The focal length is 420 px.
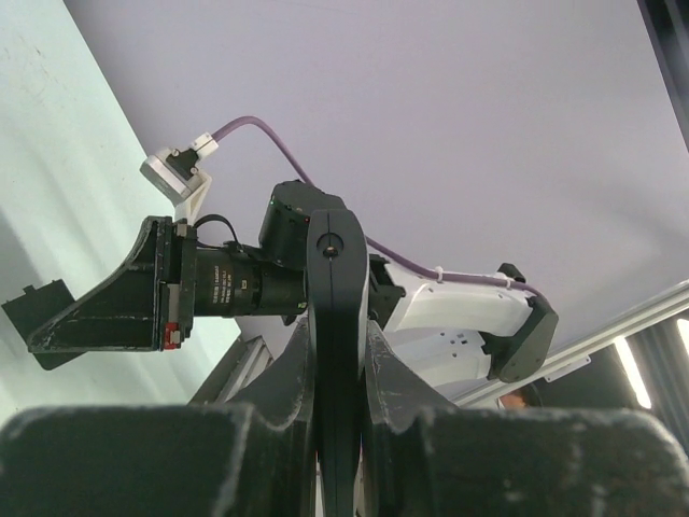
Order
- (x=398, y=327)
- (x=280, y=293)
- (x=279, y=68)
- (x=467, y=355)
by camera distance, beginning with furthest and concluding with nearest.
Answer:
1. (x=279, y=68)
2. (x=467, y=355)
3. (x=398, y=327)
4. (x=280, y=293)

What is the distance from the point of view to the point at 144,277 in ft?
1.018

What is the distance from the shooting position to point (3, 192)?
352mm

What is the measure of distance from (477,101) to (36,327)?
0.755 metres

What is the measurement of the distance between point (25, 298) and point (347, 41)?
26.27 inches

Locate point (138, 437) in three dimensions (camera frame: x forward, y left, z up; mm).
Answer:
(39, 20, -16)

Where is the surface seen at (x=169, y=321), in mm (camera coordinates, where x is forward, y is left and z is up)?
(307, 131, -44)

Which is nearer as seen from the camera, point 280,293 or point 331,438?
point 331,438

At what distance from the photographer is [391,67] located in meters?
0.766

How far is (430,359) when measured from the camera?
50.8 centimetres

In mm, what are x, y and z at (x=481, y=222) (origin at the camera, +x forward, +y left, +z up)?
(820, -261, 77)

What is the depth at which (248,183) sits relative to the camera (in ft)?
2.598

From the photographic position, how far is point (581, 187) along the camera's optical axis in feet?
2.671

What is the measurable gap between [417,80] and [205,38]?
39.0cm

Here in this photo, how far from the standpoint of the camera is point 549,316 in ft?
1.538

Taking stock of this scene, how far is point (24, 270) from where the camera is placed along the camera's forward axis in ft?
1.086

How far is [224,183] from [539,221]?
2.016 feet

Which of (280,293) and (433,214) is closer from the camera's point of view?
(280,293)

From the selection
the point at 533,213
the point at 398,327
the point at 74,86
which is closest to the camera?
the point at 398,327

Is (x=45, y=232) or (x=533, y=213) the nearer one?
(x=45, y=232)

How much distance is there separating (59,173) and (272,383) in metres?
0.474

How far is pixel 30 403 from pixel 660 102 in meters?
1.036

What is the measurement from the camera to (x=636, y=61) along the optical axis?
77.9cm
